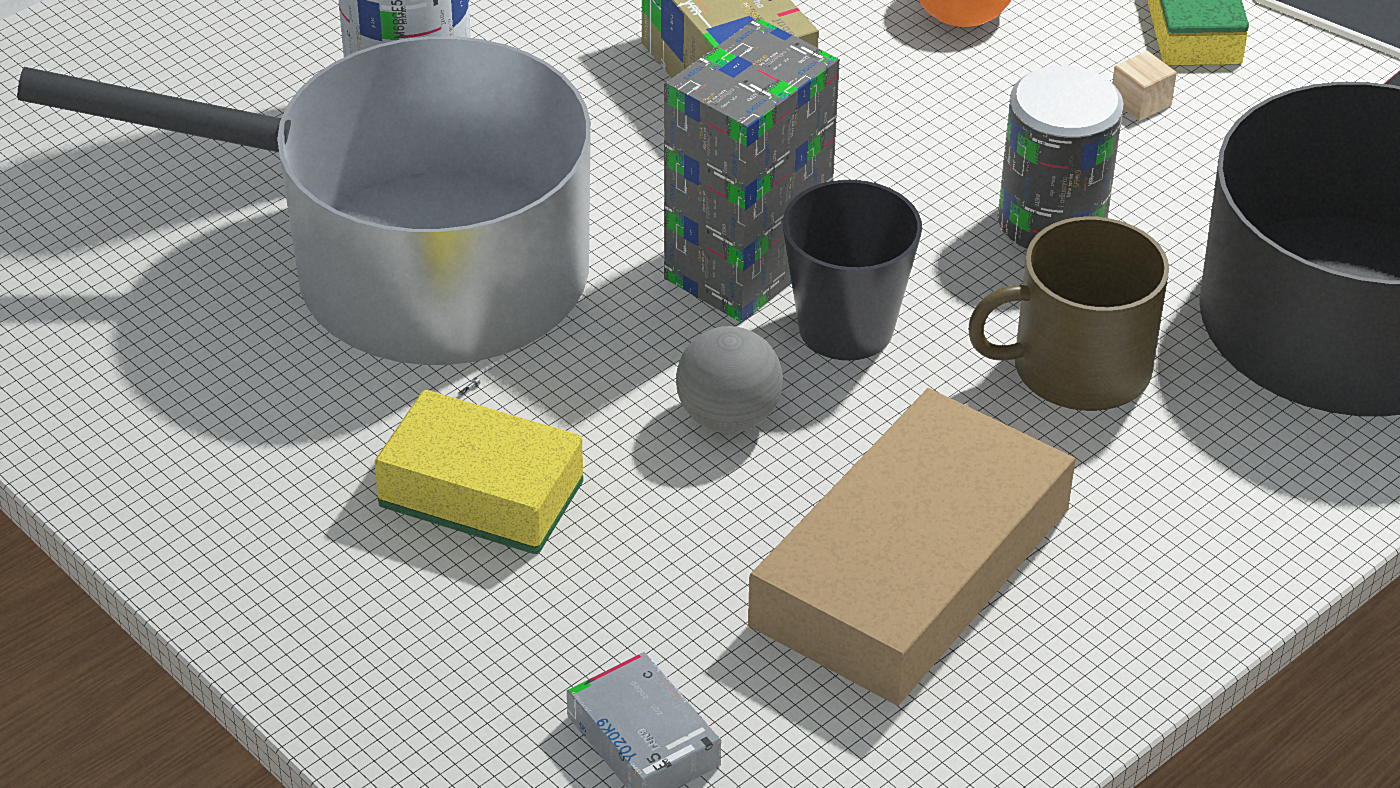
1. What's the range from the camera to the spot at pixel <687, 146>? Round it. Write numbers in words.
One hundred eighty-four centimetres.
2. How far is the spot at pixel <744, 483> from where the picture was taken? Round it. Write numbers in words.
One hundred eighty centimetres.
3. what is distance of the mug at pixel <1078, 336> to the camera
Round it. Write numbers in words.
One hundred eighty-one centimetres.
